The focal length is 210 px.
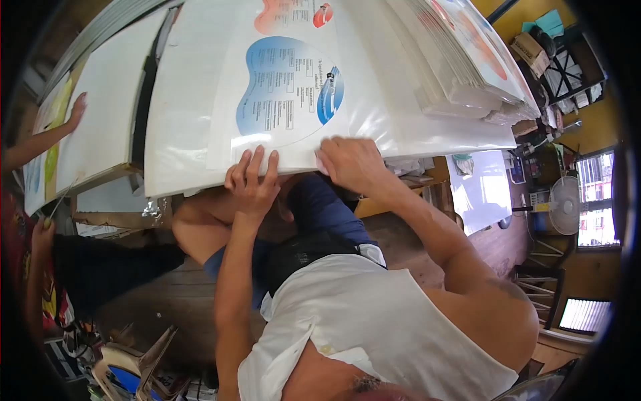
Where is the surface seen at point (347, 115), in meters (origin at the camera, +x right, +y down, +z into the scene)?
(0.071, -0.164, 0.399)

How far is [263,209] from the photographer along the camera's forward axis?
1.327 feet

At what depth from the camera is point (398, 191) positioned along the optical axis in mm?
317

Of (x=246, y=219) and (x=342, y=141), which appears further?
(x=246, y=219)

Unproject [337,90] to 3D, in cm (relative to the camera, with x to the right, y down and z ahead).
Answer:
(5.2, -22.4, 40.3)

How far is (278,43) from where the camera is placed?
1.289 ft

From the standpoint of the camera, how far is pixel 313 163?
0.375m

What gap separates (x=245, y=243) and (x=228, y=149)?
19.1cm

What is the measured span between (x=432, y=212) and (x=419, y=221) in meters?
0.030

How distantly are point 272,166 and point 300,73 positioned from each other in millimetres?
224

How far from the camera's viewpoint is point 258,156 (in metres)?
0.349

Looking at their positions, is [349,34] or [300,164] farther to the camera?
[349,34]

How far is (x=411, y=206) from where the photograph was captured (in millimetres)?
318

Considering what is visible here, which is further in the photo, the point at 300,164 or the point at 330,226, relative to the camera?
the point at 330,226

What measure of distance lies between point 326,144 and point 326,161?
0.101 feet

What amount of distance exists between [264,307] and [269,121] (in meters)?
0.469

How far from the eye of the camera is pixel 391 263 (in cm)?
116.8

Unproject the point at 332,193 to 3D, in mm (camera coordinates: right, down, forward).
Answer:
(56, -2, 602)

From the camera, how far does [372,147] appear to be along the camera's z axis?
336mm

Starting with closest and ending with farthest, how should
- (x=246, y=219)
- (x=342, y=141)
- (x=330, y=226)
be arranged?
(x=342, y=141) < (x=246, y=219) < (x=330, y=226)

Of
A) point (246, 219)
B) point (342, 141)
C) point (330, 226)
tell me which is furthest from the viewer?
point (330, 226)

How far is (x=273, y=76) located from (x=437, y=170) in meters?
0.893

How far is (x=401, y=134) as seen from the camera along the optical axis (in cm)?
42.1
